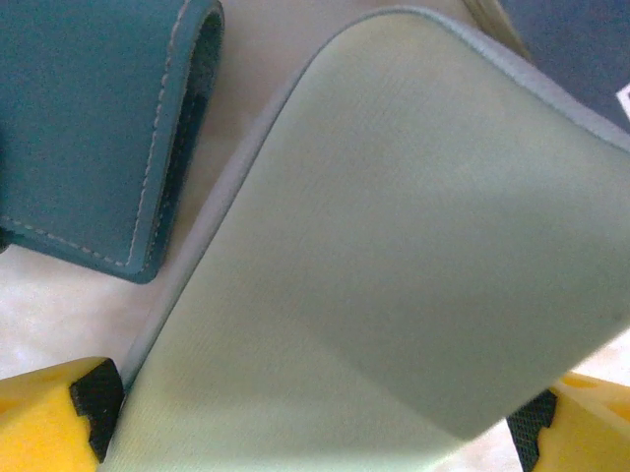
### How far from the camera would you say the teal case at pixel (90, 129) is in cm? Digits only.
8.0

### how far away is pixel (38, 196) from the camera in this shot
Report lengths in cm. Digits only.
8.8

### What depth does the camera see the pale green pouch at pixel (394, 247) at in cm? Digits only.
7.1

### Let me know the depth of pixel (543, 391). Report lengths in cm. Digits only.
7.9

### Give me the depth of pixel (336, 230). Report lengths in cm. Digits only.
7.1

### What's the camera's distance to pixel (317, 224) in cm? Digits only.
7.1

### please estimate depth for pixel (599, 79)
Report lengths in cm. Digits only.
8.2

### For this image, determine the depth of pixel (38, 375). Report lengths in cm. Digits only.
8.1

